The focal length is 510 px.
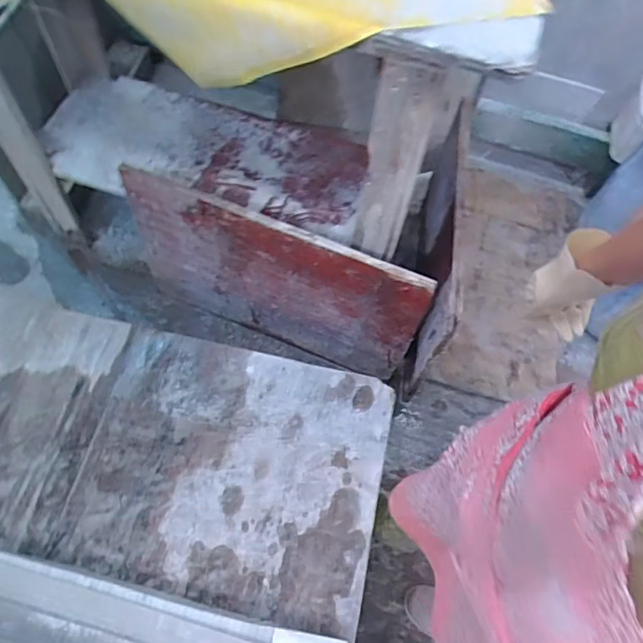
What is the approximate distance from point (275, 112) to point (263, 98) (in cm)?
4.5

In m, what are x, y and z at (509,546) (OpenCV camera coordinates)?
(0.140, 0.168, 0.381)

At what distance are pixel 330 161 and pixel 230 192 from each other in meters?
0.22

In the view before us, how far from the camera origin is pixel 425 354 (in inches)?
39.18

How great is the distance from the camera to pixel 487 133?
140.7 centimetres

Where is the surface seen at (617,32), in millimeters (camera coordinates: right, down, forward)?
(690, -674, 1196)

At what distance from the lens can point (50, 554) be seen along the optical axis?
2.661 feet

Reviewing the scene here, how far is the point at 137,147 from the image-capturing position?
3.580ft

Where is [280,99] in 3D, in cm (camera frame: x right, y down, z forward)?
(-9.0, -49.1, 113.4)

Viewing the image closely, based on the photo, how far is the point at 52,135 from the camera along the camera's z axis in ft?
3.47

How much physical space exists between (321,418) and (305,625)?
12.72 inches

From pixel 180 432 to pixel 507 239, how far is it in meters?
1.02

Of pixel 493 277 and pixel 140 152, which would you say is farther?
pixel 493 277

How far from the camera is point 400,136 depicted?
2.361 feet

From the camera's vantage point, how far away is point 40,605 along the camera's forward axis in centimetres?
69.0

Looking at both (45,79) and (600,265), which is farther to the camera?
(45,79)

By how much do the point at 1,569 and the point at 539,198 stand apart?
4.896 ft

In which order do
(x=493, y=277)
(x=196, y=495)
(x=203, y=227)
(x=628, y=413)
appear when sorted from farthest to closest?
(x=493, y=277) > (x=203, y=227) > (x=196, y=495) > (x=628, y=413)

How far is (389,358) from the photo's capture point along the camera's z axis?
111.7 cm

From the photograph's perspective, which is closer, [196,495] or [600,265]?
[600,265]

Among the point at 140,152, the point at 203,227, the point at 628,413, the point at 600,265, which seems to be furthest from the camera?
the point at 140,152

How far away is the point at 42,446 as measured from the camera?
0.89 metres

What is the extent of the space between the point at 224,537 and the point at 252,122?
841mm
